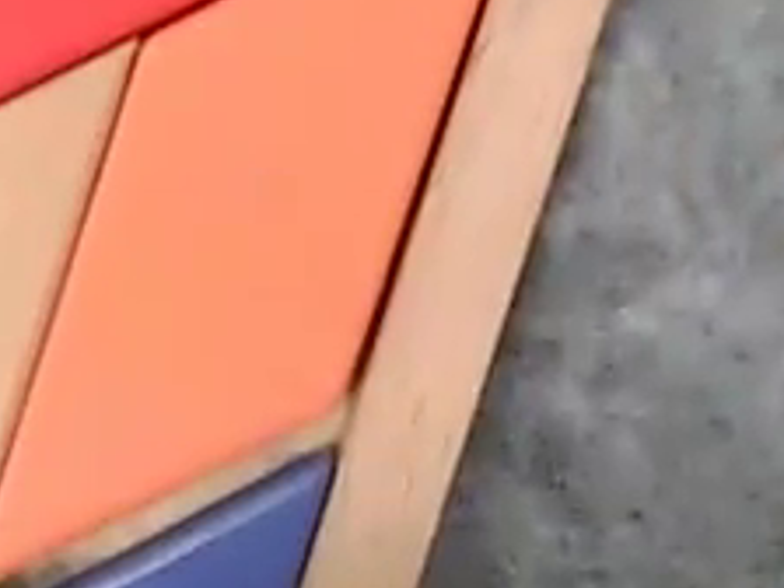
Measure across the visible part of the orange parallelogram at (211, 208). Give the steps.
Real size ≈ 2.6 cm
Endpoints: (104, 172), (389, 269)
Size in pixels = √((389 − 104)² + (269 − 172)²) = 301 px
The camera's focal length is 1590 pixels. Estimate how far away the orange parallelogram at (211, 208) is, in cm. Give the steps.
Depth = focal length × real size / size in pixels = 1590 × 2.6 / 301 = 13.7 cm
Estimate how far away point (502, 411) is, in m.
0.147
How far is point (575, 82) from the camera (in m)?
0.136
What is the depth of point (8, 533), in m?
0.139
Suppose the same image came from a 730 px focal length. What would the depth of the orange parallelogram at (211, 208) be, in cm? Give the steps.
Depth = focal length × real size / size in pixels = 730 × 2.6 / 301 = 6.3 cm
